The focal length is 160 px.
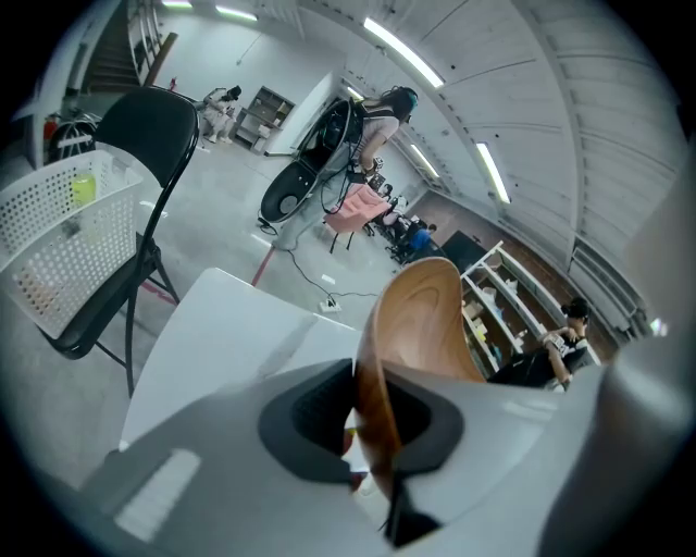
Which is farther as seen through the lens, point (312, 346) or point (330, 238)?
point (330, 238)

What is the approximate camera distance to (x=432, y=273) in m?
0.16

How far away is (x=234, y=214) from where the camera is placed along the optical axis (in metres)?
1.19

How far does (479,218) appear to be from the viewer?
12.051 ft

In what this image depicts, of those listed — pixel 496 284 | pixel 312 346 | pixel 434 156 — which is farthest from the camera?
pixel 434 156

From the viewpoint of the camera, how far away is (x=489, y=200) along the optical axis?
3.23 metres

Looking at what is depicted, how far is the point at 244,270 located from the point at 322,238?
1193 millimetres

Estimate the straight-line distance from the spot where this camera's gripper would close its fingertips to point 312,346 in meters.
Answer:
0.40

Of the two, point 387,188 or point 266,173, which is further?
point 387,188

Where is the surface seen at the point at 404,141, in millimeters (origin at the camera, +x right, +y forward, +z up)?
(1542, 4050, 4170)

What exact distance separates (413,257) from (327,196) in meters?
2.14

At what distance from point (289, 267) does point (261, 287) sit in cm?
35.5

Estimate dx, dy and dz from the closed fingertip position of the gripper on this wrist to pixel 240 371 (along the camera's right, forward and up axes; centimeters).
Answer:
(-25.2, 17.6, -14.9)

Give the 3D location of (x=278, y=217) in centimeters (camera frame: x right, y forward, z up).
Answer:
(-51.3, 103.4, 42.0)

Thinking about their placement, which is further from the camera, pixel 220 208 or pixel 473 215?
pixel 473 215

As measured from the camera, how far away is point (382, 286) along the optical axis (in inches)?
90.10

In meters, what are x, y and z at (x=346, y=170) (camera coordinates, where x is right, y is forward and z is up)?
(-0.046, 0.943, 0.694)

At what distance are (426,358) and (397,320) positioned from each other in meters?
0.07

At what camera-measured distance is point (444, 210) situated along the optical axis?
15.690 ft

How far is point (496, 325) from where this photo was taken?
230.8 cm

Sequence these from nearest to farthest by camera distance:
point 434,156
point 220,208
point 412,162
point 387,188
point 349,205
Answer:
point 220,208 → point 349,205 → point 387,188 → point 434,156 → point 412,162

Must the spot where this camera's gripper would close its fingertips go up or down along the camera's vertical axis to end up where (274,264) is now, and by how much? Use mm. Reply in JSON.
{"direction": "up", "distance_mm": 153}

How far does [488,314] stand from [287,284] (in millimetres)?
3321

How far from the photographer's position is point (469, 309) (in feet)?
8.23

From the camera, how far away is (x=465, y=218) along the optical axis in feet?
13.14

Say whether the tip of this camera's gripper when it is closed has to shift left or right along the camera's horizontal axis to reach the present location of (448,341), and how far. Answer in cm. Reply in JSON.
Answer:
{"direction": "right", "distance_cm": 11.0}

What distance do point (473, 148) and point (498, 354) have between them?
11.448 ft
